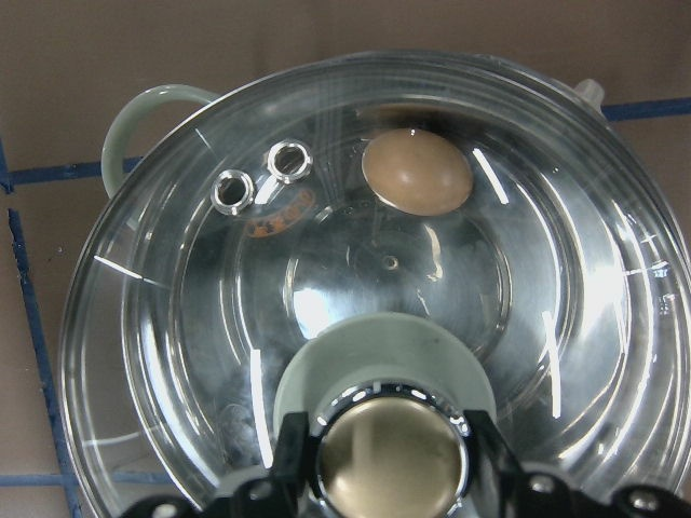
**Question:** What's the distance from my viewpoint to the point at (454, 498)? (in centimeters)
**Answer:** It's 13.3 cm away.

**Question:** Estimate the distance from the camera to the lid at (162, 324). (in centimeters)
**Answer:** The depth is 22.4 cm.

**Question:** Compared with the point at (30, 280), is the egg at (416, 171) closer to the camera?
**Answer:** yep

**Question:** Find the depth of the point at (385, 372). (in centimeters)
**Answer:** Maybe 15.1 cm.

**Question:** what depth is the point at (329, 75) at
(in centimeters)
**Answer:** Close to 19.3 cm.

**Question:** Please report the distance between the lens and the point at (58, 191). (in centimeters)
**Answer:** Close to 34.9 cm.

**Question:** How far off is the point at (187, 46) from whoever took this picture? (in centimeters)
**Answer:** It's 32.4 cm away.

